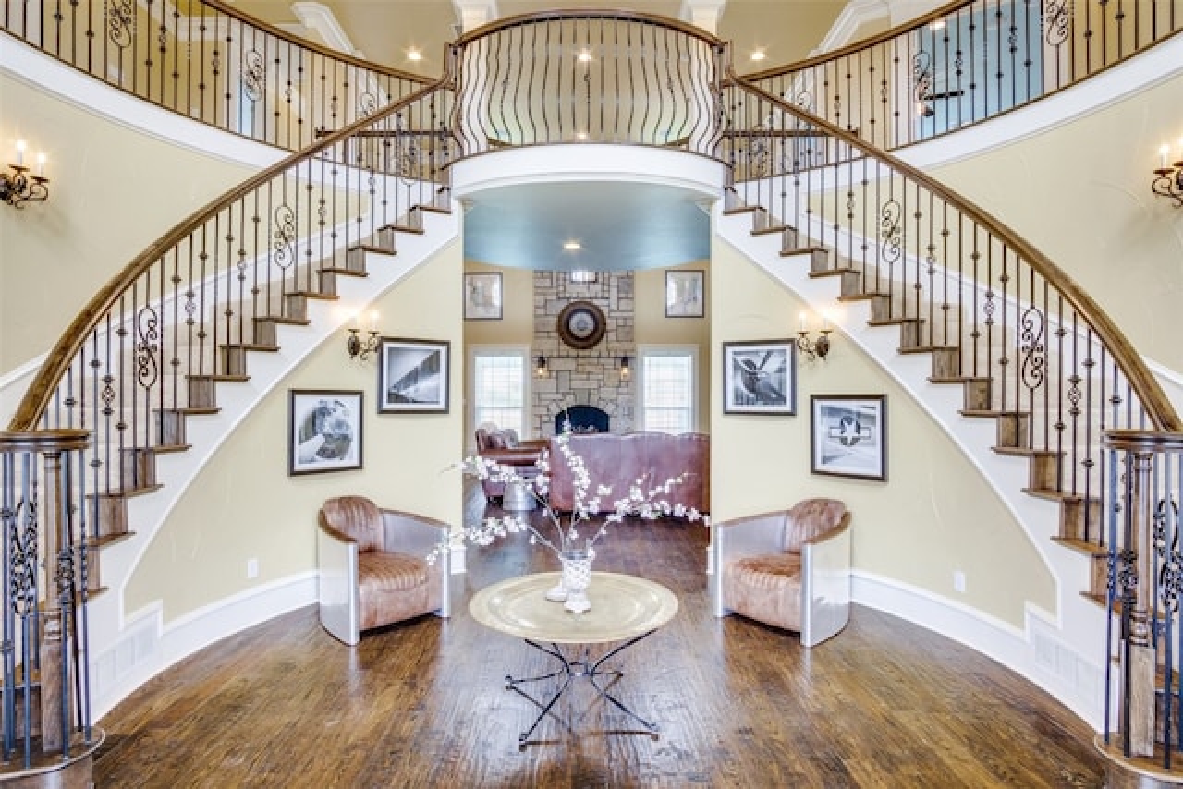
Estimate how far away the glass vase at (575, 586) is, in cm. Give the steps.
Opposite edges: (577, 550), (577, 614)
Physical size ~ 30.7 cm
Size in the image = 614 - 550 = 64 px
Focal length ~ 640 px
Distance = focal length * physical size / size in the image = 640 * 30.7 / 64 = 307.0 cm
